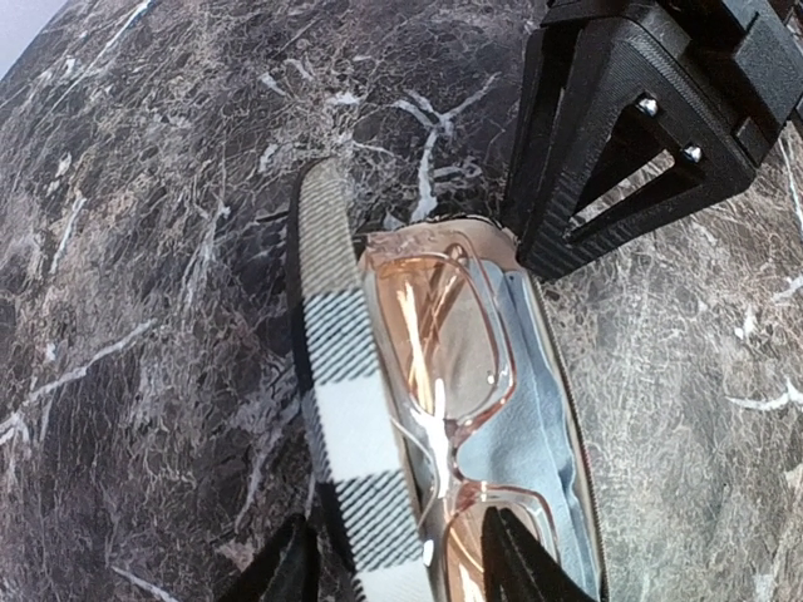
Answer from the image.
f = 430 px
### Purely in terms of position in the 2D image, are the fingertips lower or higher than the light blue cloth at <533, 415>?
In the 2D image, the fingertips appear lower than the light blue cloth at <533, 415>.

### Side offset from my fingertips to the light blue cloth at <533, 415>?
Best guess: 1.6in right.

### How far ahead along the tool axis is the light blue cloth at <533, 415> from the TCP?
1.3in in the pointing direction.

